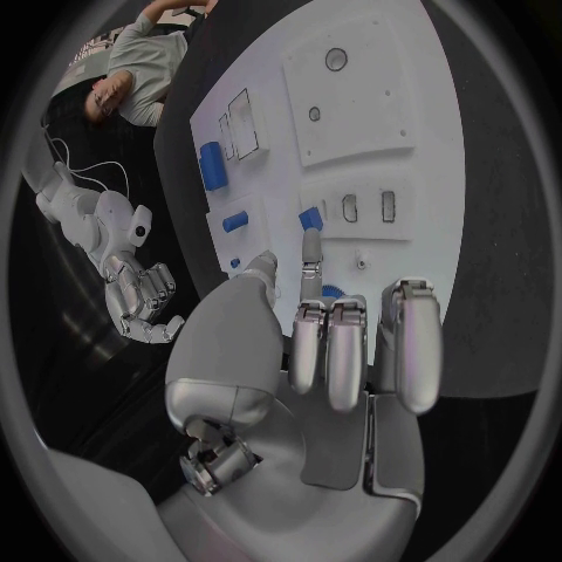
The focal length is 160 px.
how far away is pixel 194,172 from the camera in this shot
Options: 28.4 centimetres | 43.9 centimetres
28.4 centimetres

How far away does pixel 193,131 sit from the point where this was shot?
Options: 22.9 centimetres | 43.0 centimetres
22.9 centimetres

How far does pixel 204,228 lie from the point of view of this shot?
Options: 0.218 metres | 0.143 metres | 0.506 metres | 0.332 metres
0.332 metres

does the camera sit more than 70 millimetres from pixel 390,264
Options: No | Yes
Yes

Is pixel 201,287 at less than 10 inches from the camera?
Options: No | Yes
No

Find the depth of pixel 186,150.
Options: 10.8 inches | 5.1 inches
10.8 inches

